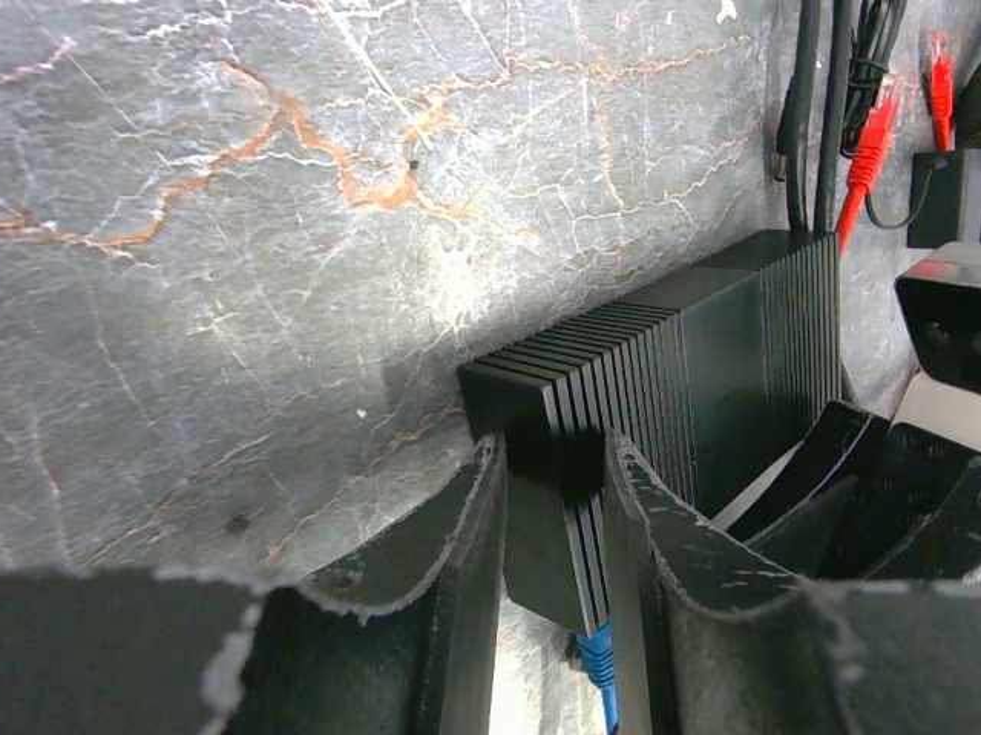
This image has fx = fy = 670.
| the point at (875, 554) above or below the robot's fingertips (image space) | Below |
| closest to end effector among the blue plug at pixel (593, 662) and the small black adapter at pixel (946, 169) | The blue plug |
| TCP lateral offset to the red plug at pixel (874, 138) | 12 cm to the right |
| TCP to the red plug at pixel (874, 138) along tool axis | 14 cm |
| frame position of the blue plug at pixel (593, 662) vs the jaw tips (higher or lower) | Lower |
